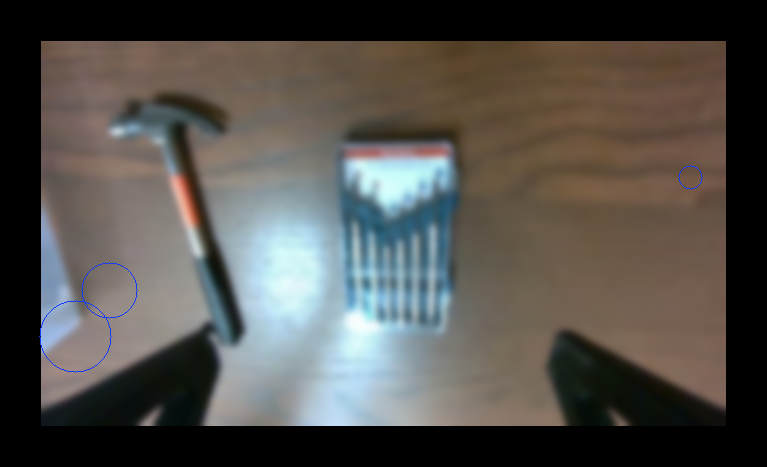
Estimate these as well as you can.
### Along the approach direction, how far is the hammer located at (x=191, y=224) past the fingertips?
approx. 14.4 cm

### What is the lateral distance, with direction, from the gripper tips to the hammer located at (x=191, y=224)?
13.0 cm left

